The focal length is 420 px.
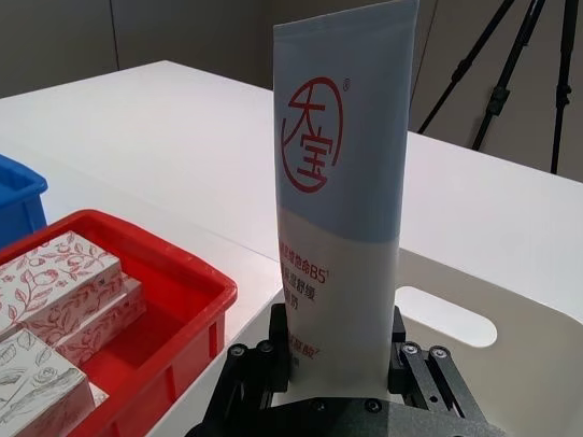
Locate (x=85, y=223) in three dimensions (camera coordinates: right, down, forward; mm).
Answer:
(-187, 4, 392)

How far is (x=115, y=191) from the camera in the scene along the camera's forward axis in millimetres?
589

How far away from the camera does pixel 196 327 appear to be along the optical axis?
292 millimetres

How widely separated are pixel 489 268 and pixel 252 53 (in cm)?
142.9

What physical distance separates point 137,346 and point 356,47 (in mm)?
335

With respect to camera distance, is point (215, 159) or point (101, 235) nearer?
point (101, 235)

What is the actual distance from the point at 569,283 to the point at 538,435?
29.1cm

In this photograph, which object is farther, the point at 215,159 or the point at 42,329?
the point at 215,159

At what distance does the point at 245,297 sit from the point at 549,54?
1290 millimetres

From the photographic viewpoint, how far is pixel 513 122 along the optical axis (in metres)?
1.406

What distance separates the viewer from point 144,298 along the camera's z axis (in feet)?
1.271

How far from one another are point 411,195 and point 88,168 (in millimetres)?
480

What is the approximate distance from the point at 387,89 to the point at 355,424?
0.086 meters

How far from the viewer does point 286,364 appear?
0.504 ft

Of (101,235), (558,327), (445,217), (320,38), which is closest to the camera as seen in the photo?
(320,38)

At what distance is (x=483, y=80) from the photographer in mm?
1384

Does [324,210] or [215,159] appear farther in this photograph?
[215,159]

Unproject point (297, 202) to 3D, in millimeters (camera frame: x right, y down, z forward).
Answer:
(2, -5, 131)

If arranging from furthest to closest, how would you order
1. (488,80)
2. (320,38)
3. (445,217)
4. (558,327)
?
1. (488,80)
2. (445,217)
3. (558,327)
4. (320,38)

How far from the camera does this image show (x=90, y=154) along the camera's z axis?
0.658m

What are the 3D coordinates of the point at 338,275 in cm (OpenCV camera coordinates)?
(1.5, 1.7, 13.1)

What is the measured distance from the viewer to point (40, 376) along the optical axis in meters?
0.265

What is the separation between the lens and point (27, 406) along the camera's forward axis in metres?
0.251
